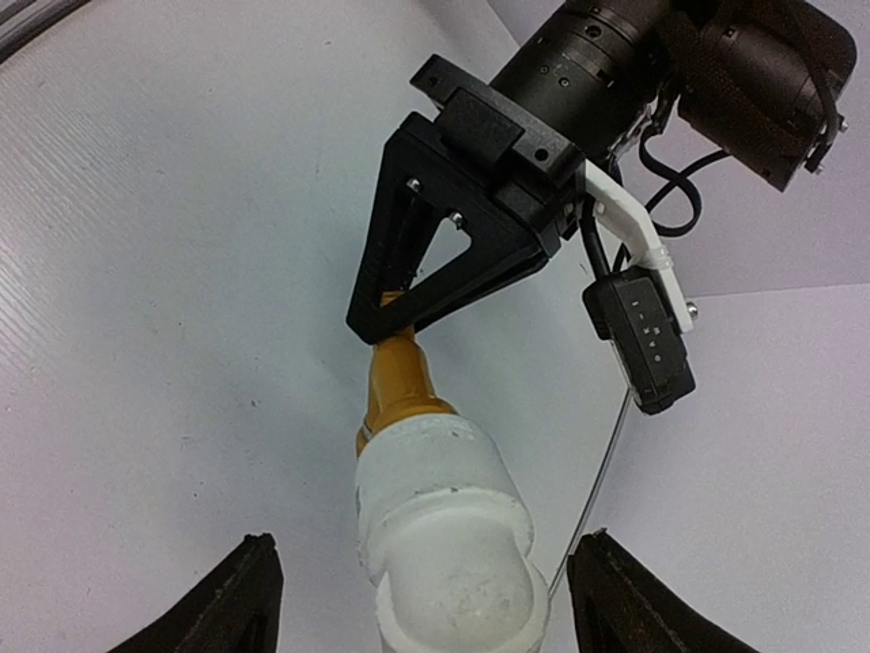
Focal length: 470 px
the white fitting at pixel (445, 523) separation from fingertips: 0.6 in
